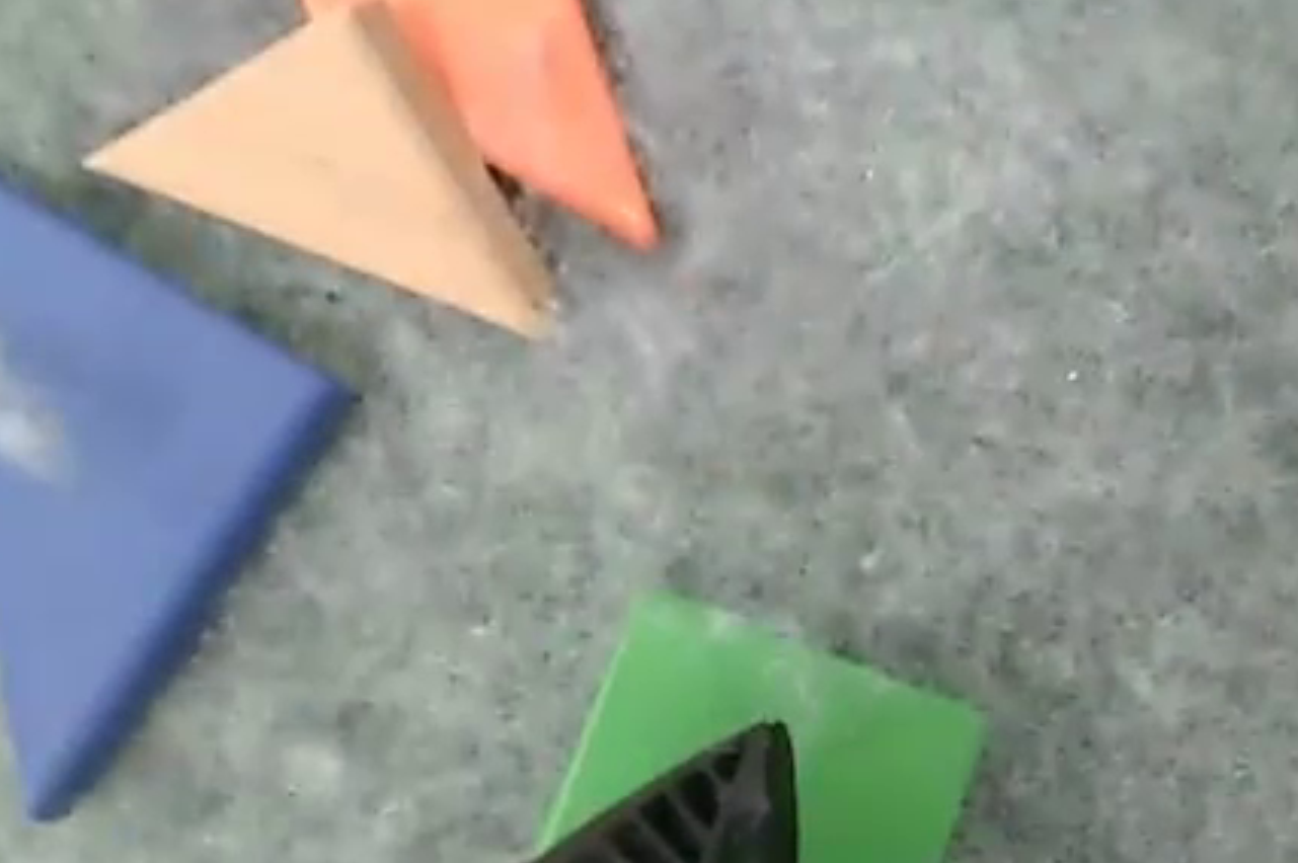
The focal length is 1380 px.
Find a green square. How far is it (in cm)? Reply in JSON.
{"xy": [889, 752], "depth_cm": 13.2}
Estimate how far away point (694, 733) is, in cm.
13.2
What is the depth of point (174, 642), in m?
0.13
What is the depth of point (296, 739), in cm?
13.8
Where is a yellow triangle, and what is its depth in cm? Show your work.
Position in the image: (329, 144)
Endpoints: (312, 250), (396, 32)
Span in the image = √((396 − 312)² + (250 − 32)²) = 234 px
Actual span ≈ 2.3 cm
Depth = focal length × actual span ÷ span in the image = 1380 × 2.3 ÷ 234 = 13.6 cm
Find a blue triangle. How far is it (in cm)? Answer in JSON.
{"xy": [132, 433], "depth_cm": 13.3}
